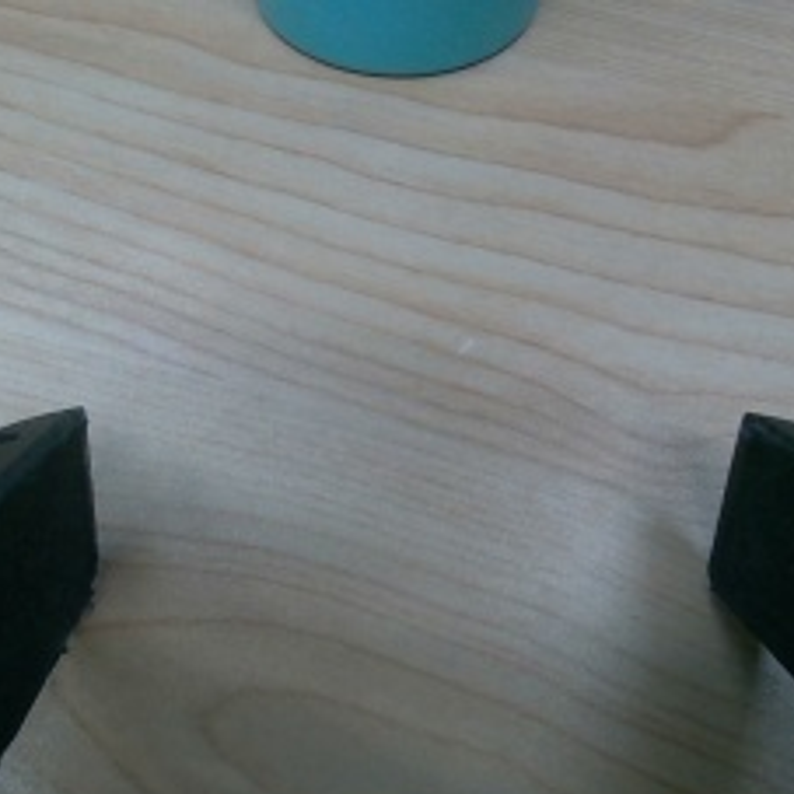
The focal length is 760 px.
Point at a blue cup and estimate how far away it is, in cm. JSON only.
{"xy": [372, 36], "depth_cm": 13.6}
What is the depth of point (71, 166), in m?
0.133
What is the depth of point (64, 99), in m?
0.141
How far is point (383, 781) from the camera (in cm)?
8.7
